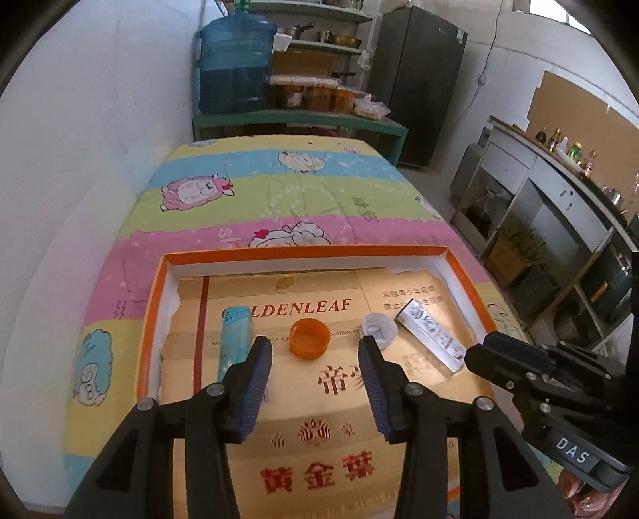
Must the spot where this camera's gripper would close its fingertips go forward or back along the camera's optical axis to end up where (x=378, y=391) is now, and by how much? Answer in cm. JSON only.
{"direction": "back", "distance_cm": 4.6}

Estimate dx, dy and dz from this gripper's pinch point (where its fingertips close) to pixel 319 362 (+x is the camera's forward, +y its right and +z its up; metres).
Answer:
(0.047, 0.002, -0.028)

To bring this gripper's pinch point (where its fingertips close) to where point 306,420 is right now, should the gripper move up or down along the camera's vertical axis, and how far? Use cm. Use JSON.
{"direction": "down", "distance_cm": 6.2}

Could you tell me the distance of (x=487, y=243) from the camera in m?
1.117

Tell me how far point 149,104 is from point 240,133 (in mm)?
544

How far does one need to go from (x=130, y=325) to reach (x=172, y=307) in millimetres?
47

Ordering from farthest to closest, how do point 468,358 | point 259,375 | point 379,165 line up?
point 379,165, point 468,358, point 259,375

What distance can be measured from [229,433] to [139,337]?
6.44 inches

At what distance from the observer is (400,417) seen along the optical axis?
6.7 cm

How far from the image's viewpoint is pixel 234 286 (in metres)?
0.216

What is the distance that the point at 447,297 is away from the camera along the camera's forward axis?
0.243m

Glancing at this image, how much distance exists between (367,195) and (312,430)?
1.102 feet

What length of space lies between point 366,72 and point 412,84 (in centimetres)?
36.6

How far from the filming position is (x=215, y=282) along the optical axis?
0.216 meters

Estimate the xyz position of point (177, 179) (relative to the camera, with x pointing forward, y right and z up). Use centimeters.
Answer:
(34.7, -23.9, 16.9)

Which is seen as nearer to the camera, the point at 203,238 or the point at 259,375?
the point at 259,375

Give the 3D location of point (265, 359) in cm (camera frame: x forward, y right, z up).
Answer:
(11.3, -2.5, -3.9)

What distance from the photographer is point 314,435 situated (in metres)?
0.141

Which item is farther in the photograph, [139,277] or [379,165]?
[379,165]

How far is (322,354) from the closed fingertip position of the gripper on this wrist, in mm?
57

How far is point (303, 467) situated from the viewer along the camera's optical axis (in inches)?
4.99

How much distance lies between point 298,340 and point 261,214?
0.594 feet

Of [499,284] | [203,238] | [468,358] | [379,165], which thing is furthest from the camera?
[499,284]

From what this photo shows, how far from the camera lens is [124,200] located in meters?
0.273

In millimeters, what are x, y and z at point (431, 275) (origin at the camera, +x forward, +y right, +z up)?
(261, 133, 4)

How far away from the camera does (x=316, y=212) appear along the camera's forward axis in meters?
0.315

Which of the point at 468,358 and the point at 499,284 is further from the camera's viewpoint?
the point at 499,284
